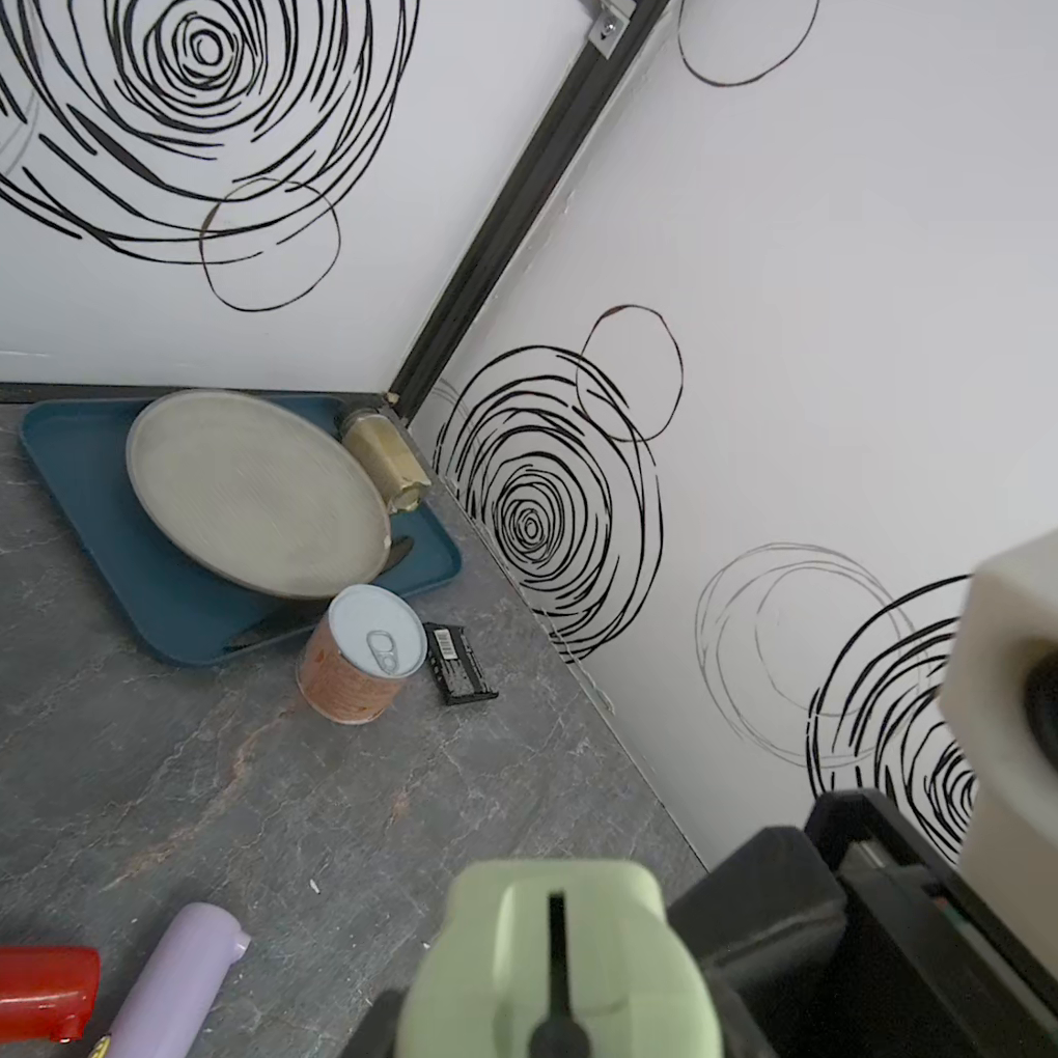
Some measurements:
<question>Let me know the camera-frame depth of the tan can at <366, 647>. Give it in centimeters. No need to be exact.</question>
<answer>About 48 cm from the camera.</answer>
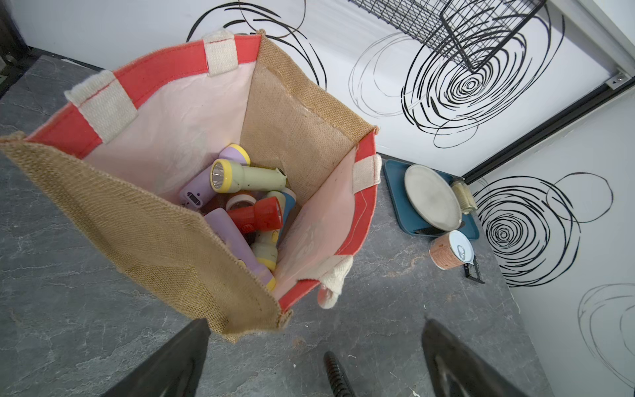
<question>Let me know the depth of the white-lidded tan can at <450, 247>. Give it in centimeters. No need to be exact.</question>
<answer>About 51 cm from the camera.</answer>
